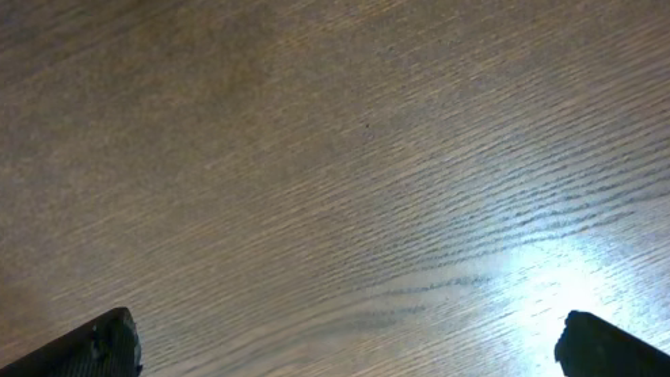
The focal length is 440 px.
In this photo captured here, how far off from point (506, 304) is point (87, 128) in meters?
0.209

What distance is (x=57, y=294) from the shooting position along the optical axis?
20.6 centimetres

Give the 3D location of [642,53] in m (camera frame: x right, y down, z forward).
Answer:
(0.138, -0.061, 0.190)

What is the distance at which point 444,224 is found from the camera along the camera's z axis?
0.672ft

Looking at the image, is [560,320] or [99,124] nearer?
[99,124]

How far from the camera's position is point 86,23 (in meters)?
0.179

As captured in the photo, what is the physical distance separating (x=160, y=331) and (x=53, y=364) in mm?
151

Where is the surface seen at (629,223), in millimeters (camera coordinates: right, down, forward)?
(143, 17, 209)

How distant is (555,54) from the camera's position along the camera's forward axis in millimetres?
188

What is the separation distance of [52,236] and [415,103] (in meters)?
0.172

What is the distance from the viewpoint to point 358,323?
21.5 cm

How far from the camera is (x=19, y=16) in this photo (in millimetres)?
177

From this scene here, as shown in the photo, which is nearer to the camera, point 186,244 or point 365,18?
point 365,18

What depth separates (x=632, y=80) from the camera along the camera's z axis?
19.2 cm

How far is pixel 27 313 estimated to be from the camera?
207mm

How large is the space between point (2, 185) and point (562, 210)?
0.829 ft

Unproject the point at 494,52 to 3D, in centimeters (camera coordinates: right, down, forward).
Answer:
(7.0, -5.9, 18.7)

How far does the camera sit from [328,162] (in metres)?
0.196

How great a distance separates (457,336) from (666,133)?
5.45 inches

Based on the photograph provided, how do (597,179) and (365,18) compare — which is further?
(597,179)

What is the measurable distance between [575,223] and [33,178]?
24.7 cm
